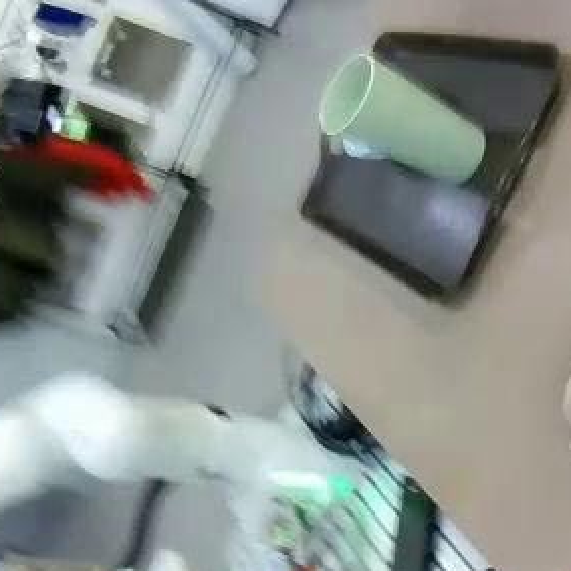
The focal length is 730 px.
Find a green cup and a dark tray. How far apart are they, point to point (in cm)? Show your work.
Green cup: at (374, 109), depth: about 62.9 cm
Dark tray: at (418, 224), depth: about 77.8 cm
Offset in the image plane: about 9.2 cm
Depth offset = 77.8 - 62.9 = 14.9 cm
Straight-line distance = sqrt(offset in the image plane^2 + depth offset^2) = sqrt(9.2^2 + 14.9^2) = 17.5 cm
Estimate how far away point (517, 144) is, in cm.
67.1
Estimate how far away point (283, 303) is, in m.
1.008
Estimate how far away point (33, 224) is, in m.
3.795
